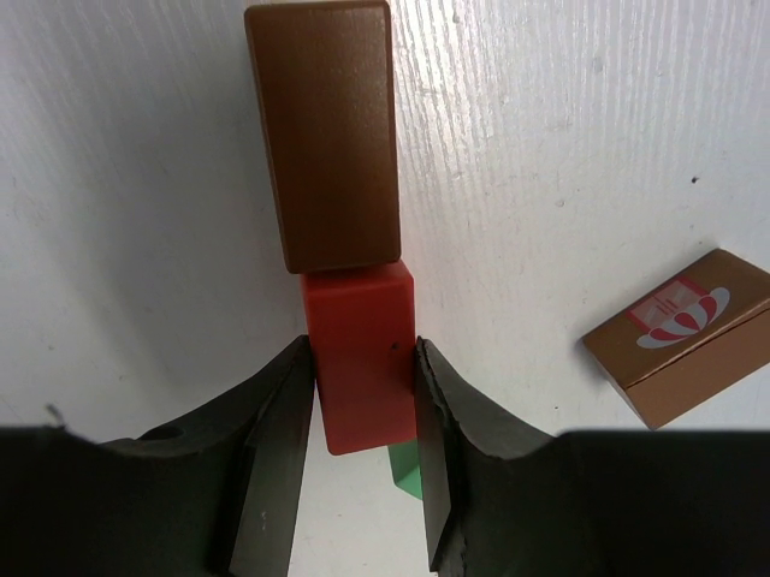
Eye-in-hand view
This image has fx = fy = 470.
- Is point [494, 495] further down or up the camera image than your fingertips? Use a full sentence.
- Point [494, 495] is further down in the camera image.
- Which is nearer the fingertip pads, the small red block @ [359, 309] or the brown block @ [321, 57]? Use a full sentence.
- Between the small red block @ [359, 309] and the brown block @ [321, 57], the end effector is closest to the small red block.
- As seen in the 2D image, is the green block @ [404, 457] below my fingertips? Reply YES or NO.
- YES.
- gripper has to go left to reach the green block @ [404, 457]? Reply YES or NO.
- NO
